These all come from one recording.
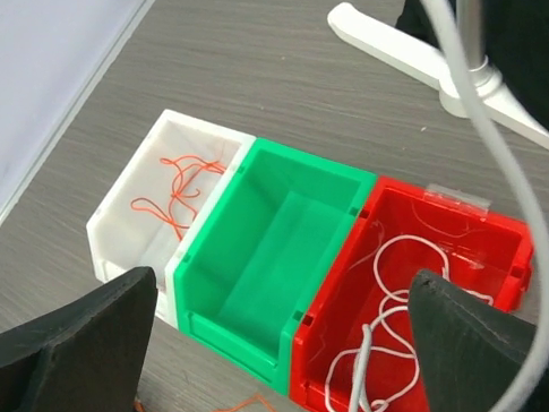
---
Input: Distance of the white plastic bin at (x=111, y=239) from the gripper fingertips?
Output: 37.3 centimeters
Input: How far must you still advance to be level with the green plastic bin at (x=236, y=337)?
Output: 10.0 centimeters
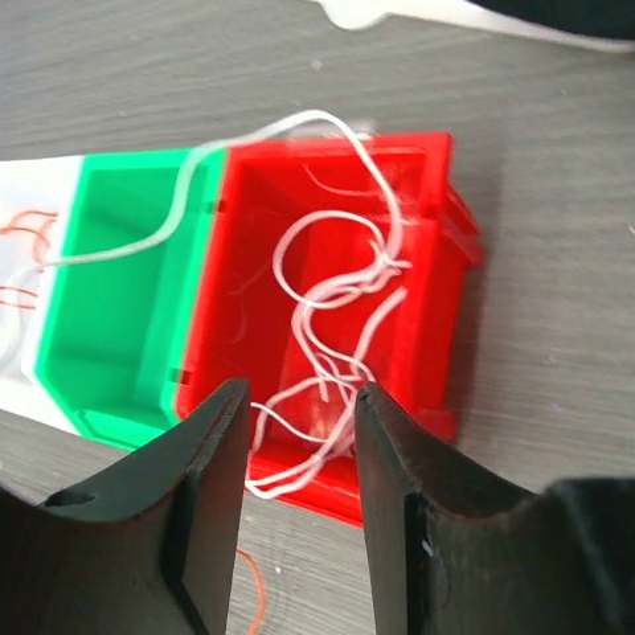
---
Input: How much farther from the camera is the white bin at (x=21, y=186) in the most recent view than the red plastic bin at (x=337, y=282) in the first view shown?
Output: 6.7 centimeters
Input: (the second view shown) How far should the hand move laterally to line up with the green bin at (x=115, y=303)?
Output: Left: 12.7 centimeters
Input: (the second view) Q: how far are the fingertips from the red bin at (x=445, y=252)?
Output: 12.9 centimeters
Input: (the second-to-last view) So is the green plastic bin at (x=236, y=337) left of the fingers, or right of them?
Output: Left
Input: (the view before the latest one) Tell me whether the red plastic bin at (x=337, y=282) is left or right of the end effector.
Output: Right
